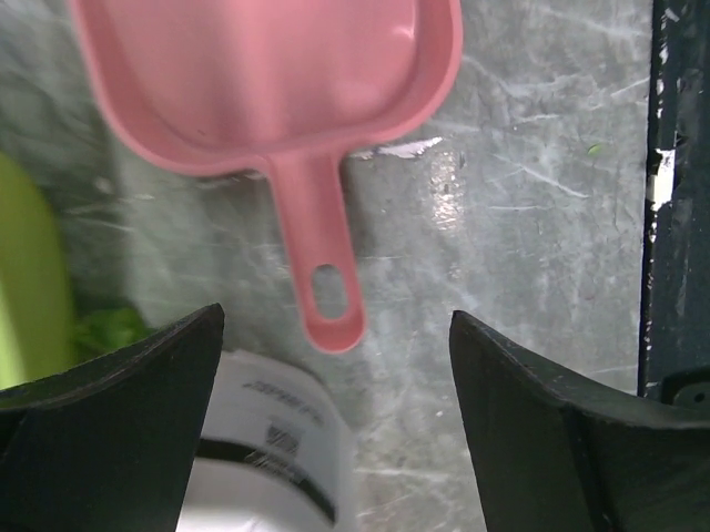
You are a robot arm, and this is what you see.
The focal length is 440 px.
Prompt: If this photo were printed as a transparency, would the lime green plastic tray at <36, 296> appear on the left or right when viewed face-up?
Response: Left.

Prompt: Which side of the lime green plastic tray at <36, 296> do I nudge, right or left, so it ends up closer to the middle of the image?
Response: Left.

